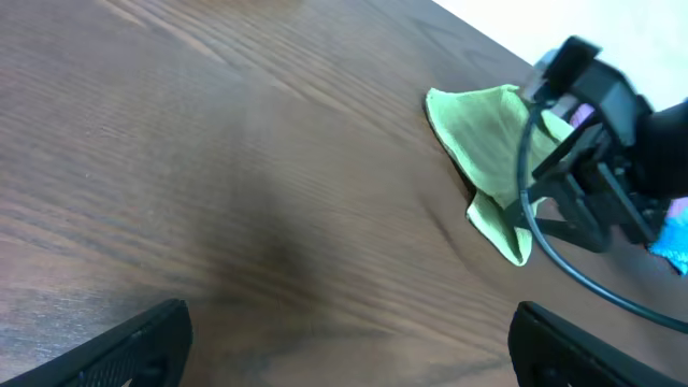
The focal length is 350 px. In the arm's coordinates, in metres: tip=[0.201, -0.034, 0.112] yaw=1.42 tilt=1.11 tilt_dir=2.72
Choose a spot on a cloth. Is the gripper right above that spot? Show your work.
Cloth: at (476, 118)
Where the gripper would land: (234, 367)
Offset right in the picture ≈ 0.243 m
Offset up in the picture ≈ 0.294 m
Picture right, in the arm's axes = (cos(yaw), sin(yaw)) = (cos(1.42), sin(1.42)) = (0.150, 0.989)
Picture up, in the arm's axes = (-sin(yaw), cos(yaw)) = (-0.989, 0.150)
Move = offset right × picture right + offset up × picture up = 0.243 × (0.150, 0.989) + 0.294 × (-0.989, 0.150) = (-0.254, 0.284) m
Target = tip + move = (0.201, -0.034) + (-0.254, 0.284) = (-0.053, 0.250) m
Length of the move = √((-0.254)² + 0.284²) = 0.381 m
Lined up (within 0.02 m)? 0.381 ≥ 0.02, so no
